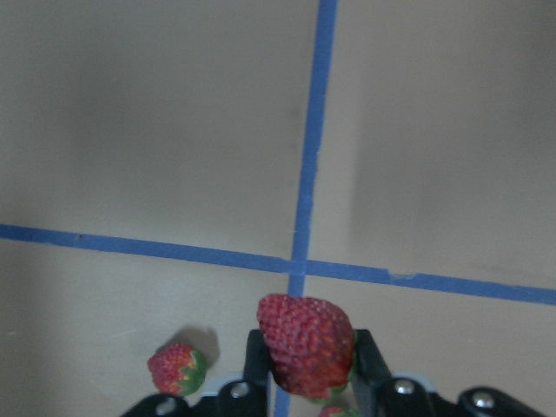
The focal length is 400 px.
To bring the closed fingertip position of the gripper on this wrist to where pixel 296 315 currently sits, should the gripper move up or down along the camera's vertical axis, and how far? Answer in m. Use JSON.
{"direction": "up", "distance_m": 0.023}

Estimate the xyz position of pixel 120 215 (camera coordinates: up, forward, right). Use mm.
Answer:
(-3, 246, -97)

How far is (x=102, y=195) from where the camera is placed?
0.801 ft

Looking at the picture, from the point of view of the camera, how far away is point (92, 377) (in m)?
0.274

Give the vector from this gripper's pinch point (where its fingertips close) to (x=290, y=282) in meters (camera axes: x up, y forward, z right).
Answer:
(0.013, 0.087, -0.005)

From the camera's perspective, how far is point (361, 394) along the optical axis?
138mm

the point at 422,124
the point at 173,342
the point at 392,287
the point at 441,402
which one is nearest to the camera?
the point at 441,402

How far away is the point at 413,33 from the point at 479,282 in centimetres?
14.6

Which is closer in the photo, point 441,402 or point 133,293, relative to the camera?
point 441,402

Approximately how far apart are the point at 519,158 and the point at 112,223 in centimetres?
23.9

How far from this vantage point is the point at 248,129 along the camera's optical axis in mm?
229

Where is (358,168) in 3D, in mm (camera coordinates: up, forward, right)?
(23, 229, 45)

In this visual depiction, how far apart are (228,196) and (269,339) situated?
0.394 feet

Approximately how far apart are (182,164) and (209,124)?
28 mm

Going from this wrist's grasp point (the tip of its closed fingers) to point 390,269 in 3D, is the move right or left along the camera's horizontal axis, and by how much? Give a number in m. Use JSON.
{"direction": "right", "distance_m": 0.054}

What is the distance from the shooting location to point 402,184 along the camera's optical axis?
22.9 cm

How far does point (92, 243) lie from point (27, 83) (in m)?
0.101

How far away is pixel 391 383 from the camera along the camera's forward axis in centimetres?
11.5

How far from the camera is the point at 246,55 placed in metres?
0.220

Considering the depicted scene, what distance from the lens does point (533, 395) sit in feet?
0.826

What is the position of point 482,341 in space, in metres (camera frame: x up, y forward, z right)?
(-0.081, 0.246, 0.124)

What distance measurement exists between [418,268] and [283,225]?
0.275ft

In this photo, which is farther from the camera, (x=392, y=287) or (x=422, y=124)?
(x=392, y=287)

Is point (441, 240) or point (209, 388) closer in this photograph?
point (441, 240)

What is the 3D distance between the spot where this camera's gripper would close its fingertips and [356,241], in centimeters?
9.3

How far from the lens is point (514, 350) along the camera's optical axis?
246 mm

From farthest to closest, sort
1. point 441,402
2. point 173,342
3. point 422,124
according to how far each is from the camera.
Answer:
point 173,342 → point 422,124 → point 441,402
